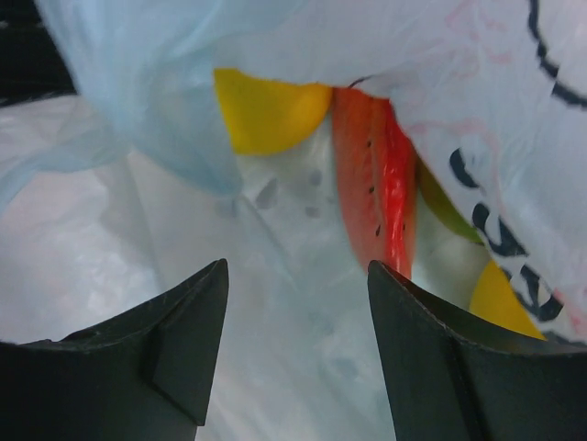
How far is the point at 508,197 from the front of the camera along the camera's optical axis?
3.51 inches

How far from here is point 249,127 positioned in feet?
0.56

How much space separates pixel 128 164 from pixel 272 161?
9.1 cm

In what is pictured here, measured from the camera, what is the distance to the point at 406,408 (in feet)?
0.31

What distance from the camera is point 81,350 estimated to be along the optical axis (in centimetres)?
5.2

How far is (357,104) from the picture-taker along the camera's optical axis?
164 millimetres

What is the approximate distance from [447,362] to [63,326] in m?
0.24

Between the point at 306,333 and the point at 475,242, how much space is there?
0.361ft

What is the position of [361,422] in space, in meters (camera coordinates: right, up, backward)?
(0.037, -0.120, -0.220)

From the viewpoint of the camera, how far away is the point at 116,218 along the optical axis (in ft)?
0.74

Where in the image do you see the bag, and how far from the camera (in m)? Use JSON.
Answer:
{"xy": [274, 350], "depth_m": 0.222}

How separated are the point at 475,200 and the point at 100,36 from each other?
0.345 ft

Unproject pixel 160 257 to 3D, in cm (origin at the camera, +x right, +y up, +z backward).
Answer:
(-8.8, -2.0, -22.5)

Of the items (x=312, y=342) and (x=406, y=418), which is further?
(x=312, y=342)

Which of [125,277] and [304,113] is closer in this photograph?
[304,113]

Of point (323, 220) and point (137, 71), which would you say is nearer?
point (137, 71)

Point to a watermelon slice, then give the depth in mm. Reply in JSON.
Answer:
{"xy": [376, 184], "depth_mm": 152}

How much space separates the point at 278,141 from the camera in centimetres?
18.1

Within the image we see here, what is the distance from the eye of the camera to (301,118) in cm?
17.7
